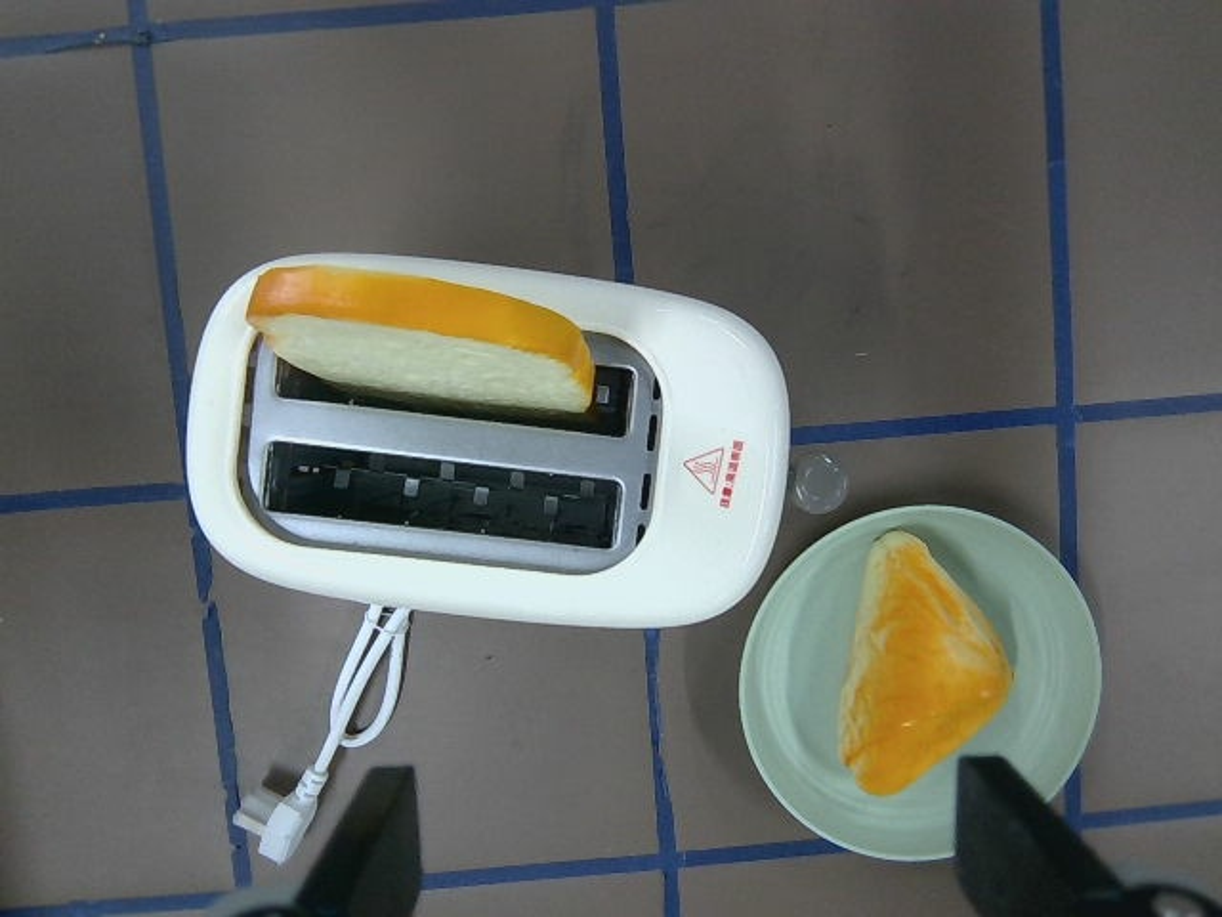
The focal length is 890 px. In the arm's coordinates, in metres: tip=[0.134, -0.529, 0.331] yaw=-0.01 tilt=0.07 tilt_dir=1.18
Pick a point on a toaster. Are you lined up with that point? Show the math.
Toaster: pixel (625, 514)
Where the gripper would land: (637, 594)
Error right in the picture ≈ -0.004 m
Error up in the picture ≈ 0.029 m
Picture right, in the arm's axes = (cos(yaw), sin(yaw)) = (cos(-0.01), sin(-0.01)) = (1.000, -0.010)
Picture up, in the arm's axes = (-sin(yaw), cos(yaw)) = (0.010, 1.000)
Move = error right × picture right + error up × picture up = -0.004 × (1.000, -0.010) + 0.029 × (0.010, 1.000) = (-0.004, 0.029) m
New position = tip + move = (0.134, -0.529) + (-0.004, 0.029) = (0.130, -0.500) m
Length of the move = √((-0.004)² + 0.029²) = 0.029 m
Lined up (within 0.02 m)? 0.029 ≥ 0.02, so no
